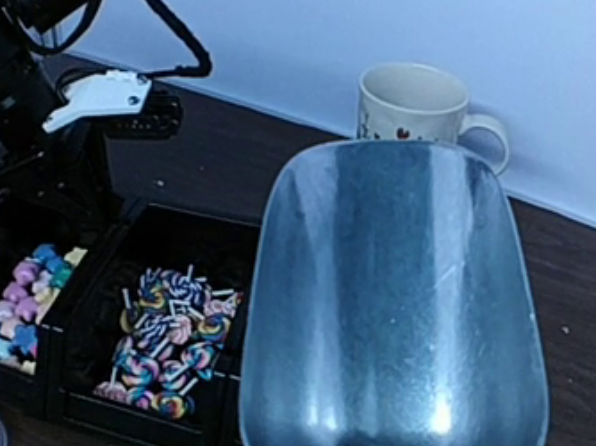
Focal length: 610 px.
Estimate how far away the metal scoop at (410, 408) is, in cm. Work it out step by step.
True span ≈ 5.8 cm
Edge pixels: (241, 408), (548, 408)
Span in the image = 548 - 241 = 307 px
Depth = focal length · true span / span in the image = 610 · 5.8 / 307 = 11.5 cm
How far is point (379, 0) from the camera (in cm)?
59.5
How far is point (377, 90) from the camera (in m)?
0.512
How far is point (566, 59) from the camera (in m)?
0.554
